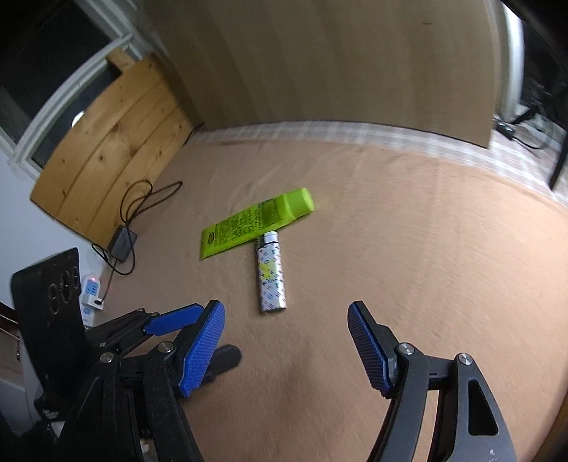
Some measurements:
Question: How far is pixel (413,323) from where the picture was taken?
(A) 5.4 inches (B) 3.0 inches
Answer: A

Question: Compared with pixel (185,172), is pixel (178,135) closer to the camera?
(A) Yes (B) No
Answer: B

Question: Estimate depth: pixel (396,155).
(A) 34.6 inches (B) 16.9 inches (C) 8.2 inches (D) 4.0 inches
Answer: C

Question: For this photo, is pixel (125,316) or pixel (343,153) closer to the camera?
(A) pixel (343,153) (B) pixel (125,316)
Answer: B

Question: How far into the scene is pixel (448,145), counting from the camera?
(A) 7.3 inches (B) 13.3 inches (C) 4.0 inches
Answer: A

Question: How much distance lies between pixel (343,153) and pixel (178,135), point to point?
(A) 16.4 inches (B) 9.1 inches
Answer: A

